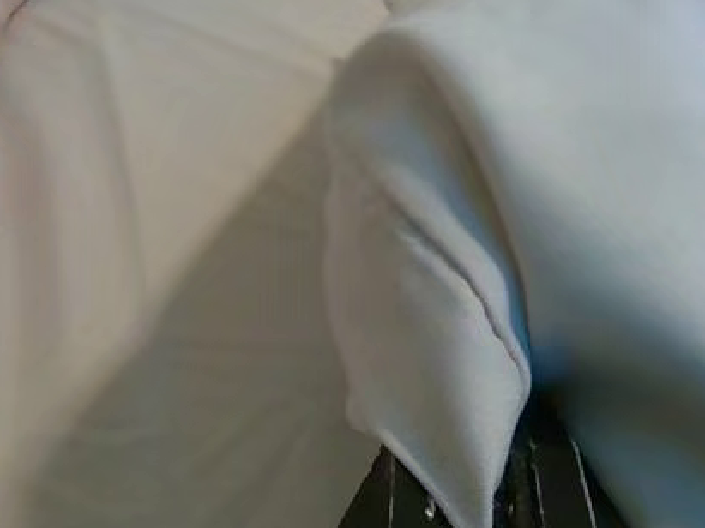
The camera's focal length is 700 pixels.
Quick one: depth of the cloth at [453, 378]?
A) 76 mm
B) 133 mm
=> A
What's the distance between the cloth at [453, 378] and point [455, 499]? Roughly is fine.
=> 13 mm.
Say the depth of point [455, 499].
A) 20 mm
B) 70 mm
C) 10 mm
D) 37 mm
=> B
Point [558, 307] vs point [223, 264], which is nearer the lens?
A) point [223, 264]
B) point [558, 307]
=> B
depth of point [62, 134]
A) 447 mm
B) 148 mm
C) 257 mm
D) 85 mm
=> A
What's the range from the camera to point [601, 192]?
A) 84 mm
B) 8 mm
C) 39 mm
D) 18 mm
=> A
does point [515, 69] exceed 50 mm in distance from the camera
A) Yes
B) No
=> A
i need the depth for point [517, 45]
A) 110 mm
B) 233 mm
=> A
